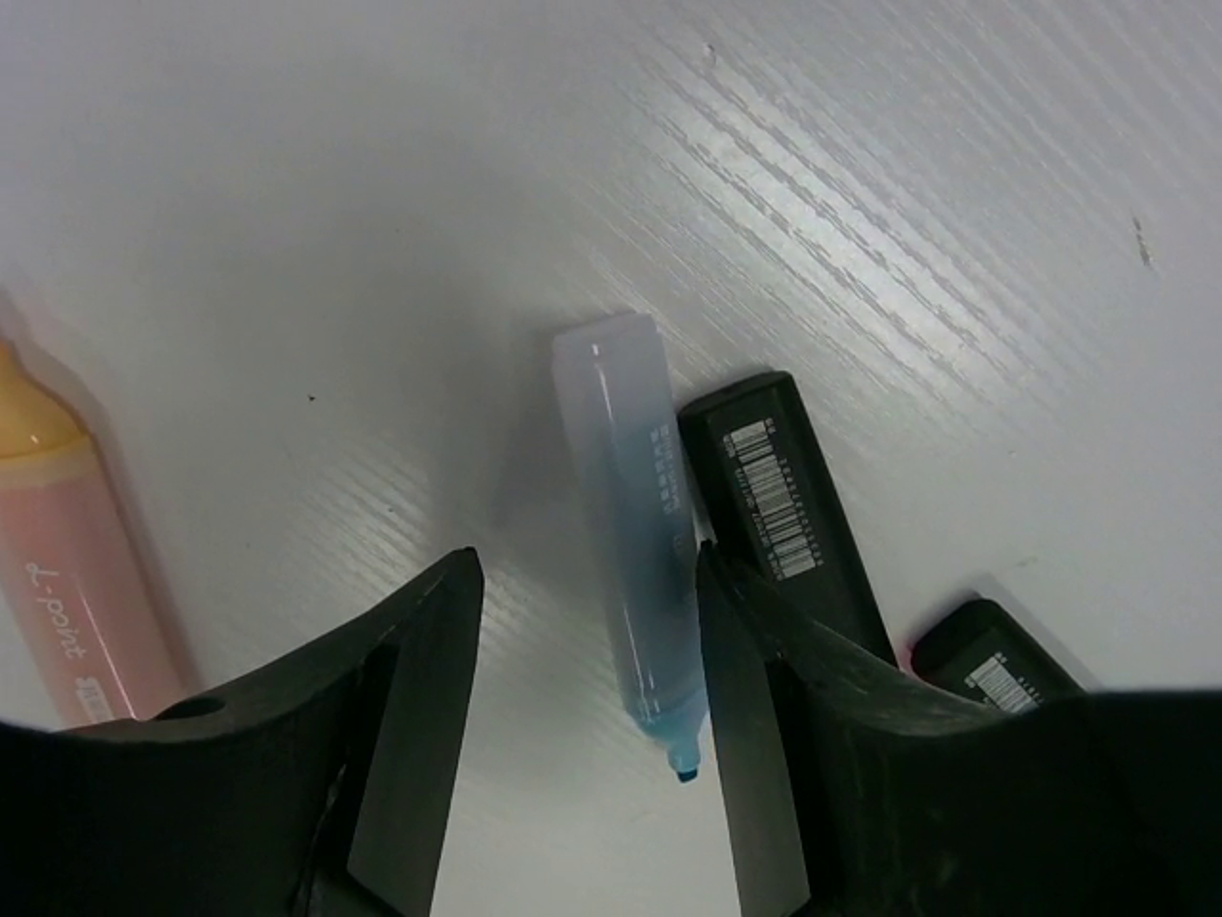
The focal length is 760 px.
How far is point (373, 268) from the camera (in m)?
0.140
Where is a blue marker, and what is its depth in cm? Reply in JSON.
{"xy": [608, 363], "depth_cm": 13.7}
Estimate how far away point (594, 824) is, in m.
0.185
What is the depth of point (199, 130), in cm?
13.1
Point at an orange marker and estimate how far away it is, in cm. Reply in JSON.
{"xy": [69, 572], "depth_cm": 14.4}
